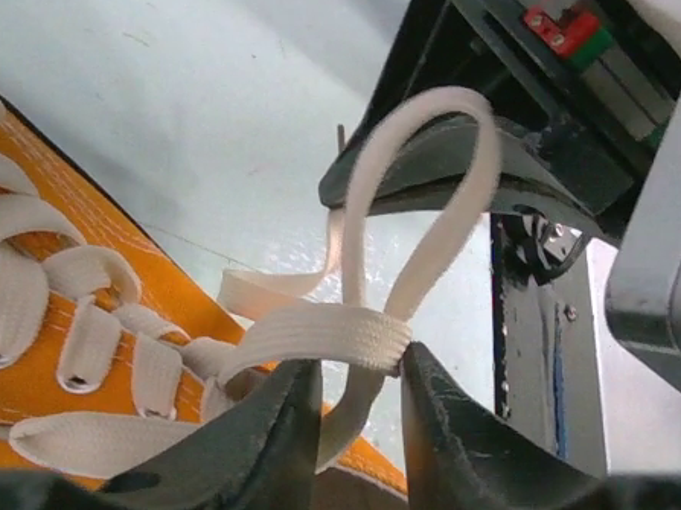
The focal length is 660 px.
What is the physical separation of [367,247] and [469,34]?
138 millimetres

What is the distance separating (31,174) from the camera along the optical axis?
150 millimetres

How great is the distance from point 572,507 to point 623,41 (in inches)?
3.52

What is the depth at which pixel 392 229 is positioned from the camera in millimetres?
317

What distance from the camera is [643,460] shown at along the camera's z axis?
463 millimetres

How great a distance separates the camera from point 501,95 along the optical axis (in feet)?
0.501

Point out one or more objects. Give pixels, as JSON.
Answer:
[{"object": "crossed laces", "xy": [15, 288]}]

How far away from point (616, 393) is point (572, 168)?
389mm

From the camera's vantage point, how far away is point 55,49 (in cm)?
21.0

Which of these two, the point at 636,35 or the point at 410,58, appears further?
the point at 410,58

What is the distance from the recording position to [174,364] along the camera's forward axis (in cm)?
13.4

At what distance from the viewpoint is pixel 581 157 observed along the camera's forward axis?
0.390 feet

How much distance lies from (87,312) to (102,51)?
12.6 centimetres

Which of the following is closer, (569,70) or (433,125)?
(569,70)

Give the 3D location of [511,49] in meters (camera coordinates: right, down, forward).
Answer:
(0.036, -0.043, 0.138)

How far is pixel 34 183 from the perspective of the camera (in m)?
0.150

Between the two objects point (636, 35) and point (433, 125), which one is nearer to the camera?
point (636, 35)

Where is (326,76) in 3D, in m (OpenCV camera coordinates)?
(-0.006, -0.084, 0.311)
